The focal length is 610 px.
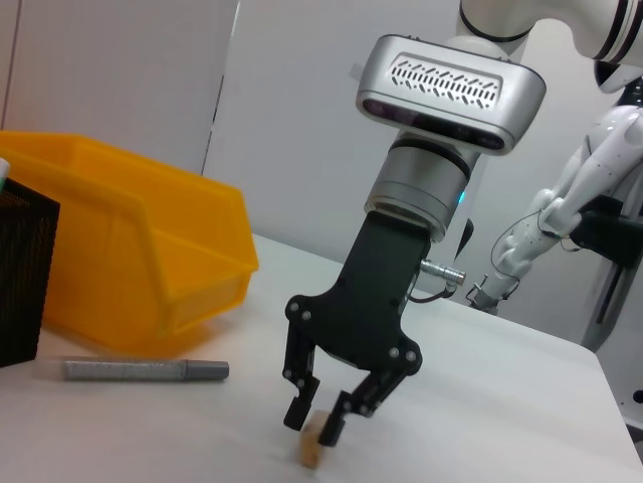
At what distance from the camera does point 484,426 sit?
49.8 cm

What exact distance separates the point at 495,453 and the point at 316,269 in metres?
0.397

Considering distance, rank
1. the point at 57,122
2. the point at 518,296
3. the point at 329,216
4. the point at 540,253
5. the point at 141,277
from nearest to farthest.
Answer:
1. the point at 141,277
2. the point at 57,122
3. the point at 329,216
4. the point at 540,253
5. the point at 518,296

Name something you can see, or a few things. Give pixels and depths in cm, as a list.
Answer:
- eraser (312, 451): 37.7 cm

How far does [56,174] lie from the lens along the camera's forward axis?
1.424 ft

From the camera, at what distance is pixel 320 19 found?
86.4 cm

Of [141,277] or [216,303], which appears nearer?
[141,277]

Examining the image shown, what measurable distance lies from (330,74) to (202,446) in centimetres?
62.9

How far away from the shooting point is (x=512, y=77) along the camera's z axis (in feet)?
1.090

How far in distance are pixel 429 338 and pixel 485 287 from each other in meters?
1.463

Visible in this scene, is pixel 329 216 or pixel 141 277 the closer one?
pixel 141 277

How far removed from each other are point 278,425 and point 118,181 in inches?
11.26

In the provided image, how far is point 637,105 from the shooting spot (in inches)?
74.86

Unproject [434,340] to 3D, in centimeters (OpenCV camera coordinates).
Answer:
(12.9, 10.4, 66.3)

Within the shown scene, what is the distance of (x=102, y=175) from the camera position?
0.576 meters

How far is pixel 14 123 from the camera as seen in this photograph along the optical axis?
55.7cm

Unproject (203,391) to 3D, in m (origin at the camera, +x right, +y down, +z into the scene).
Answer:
(-0.078, 0.104, 0.431)

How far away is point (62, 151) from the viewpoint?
1.877 feet
